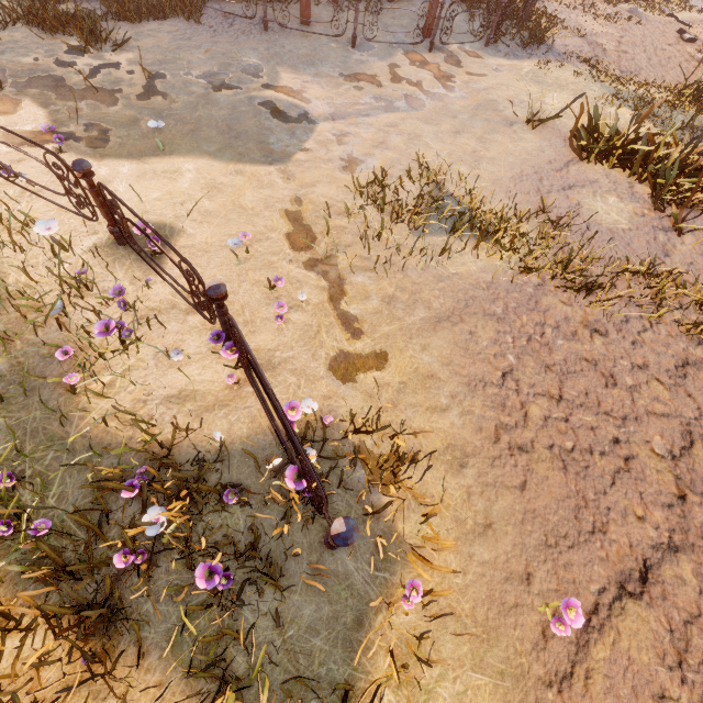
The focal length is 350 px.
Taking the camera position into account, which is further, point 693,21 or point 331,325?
point 693,21

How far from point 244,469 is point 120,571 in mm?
1024

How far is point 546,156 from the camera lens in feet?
21.4

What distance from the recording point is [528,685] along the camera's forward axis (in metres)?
2.48

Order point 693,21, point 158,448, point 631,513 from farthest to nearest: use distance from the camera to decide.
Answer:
1. point 693,21
2. point 631,513
3. point 158,448

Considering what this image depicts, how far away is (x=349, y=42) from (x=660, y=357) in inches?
364

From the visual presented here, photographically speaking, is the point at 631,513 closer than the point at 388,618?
No

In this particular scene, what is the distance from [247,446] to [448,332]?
8.32ft

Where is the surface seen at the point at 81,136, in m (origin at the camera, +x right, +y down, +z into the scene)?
(-3.92, -3.12, 5.11)

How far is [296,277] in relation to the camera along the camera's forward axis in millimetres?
4219

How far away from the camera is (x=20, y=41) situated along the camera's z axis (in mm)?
6211

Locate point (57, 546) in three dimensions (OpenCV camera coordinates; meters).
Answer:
(-2.08, 1.38, 2.49)

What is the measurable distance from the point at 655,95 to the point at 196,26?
36.9 feet

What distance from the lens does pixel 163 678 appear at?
2.28 metres

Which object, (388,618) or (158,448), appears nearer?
(388,618)

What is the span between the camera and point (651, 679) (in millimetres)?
2590

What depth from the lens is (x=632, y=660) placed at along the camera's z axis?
2.63 m

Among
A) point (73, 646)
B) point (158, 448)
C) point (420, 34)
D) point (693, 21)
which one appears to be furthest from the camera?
point (693, 21)

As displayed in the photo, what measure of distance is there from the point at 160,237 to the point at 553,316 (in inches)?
174

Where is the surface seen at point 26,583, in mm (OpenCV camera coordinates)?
(-2280, 1632, 2469)

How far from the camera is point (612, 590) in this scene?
9.39ft

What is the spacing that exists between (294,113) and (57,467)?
6.32 m

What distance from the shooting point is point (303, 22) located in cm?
840
